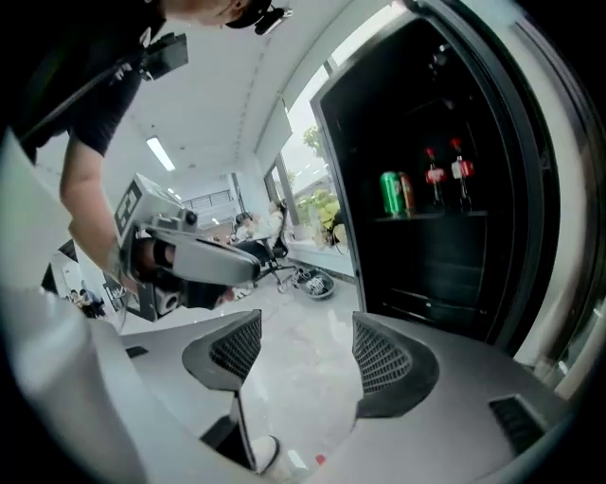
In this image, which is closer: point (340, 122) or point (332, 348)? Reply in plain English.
Measured from the camera, the closer of point (340, 122) and point (332, 348) is point (340, 122).
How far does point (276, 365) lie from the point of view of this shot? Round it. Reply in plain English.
By my estimate, point (276, 365) is 64 centimetres from the camera.
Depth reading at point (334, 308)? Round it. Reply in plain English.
From the viewpoint of this photo, point (334, 308) is 107 centimetres away.
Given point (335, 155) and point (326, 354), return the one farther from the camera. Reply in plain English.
Depth comparison of point (335, 155) and point (326, 354): the farther is point (326, 354).
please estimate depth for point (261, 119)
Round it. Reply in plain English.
The image puts point (261, 119) at a depth of 222 centimetres.
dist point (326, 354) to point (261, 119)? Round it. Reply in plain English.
The straight-line distance between point (326, 354) and point (261, 119) is 354 centimetres.
